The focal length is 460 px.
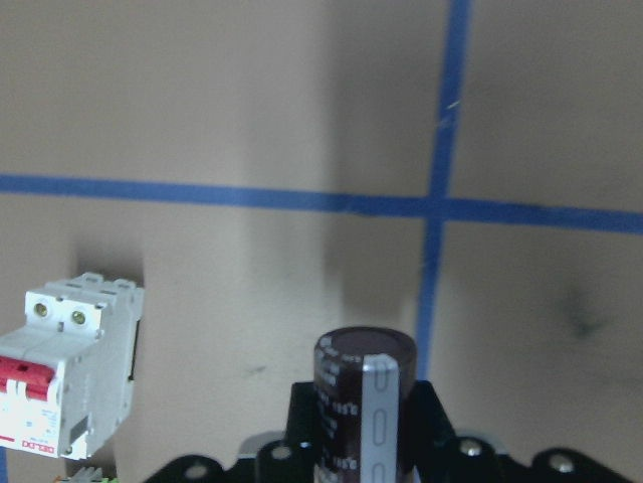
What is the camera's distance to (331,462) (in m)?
0.134

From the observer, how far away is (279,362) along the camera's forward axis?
24.2 cm

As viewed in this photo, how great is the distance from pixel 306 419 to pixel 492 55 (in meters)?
0.176

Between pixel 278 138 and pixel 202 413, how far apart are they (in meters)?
0.151

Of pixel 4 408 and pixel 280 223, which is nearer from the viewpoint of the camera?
pixel 4 408

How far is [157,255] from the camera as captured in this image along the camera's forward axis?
9.40 inches

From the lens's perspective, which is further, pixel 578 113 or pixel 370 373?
pixel 578 113

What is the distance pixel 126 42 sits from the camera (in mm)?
224

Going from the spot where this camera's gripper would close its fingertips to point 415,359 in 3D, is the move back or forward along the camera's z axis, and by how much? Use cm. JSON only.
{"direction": "back", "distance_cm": 2.5}

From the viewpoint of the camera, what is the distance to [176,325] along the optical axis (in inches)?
9.59

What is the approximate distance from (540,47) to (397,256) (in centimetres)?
11.5

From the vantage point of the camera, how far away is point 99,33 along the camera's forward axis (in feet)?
0.737

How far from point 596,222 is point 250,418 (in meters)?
0.199

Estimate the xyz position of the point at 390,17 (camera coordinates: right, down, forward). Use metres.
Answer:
(0.029, -0.102, 0.212)

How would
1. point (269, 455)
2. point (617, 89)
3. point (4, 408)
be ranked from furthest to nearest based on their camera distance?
1. point (617, 89)
2. point (4, 408)
3. point (269, 455)

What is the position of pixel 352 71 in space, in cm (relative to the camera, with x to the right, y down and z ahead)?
(1.2, -7.9, 21.8)

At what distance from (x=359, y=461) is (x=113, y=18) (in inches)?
8.76

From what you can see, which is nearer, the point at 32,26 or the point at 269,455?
the point at 269,455

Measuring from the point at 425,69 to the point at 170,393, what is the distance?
210mm

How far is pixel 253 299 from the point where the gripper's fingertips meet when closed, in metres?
0.096

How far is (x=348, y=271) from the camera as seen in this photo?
0.232 meters

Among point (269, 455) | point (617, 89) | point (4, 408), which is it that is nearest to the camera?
point (269, 455)

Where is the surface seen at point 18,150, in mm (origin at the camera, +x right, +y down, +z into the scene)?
(-157, -46, 237)

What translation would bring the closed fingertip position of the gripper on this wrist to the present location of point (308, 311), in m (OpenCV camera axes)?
(-0.020, -0.023, 0.076)

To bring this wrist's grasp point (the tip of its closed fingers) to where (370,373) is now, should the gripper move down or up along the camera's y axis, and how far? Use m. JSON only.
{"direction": "up", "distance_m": 0.022}

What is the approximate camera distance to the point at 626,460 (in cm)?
23.4

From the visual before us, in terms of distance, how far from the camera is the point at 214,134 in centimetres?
22.7
